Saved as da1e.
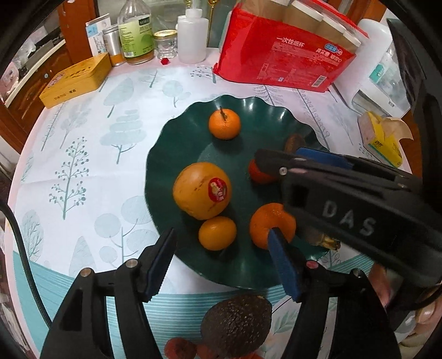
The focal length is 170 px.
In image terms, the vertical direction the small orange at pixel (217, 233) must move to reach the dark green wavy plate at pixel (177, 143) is up.
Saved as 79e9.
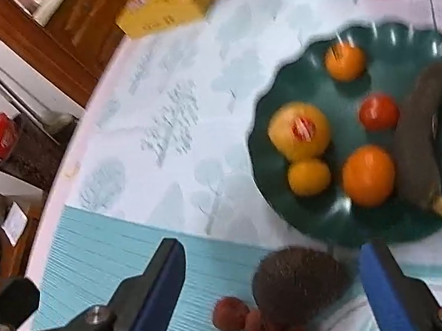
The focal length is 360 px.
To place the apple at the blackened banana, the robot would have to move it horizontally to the right in the image.
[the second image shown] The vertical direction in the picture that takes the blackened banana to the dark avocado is down.
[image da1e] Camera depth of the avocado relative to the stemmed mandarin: closer.
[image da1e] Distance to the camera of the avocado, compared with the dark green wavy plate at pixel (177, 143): closer.
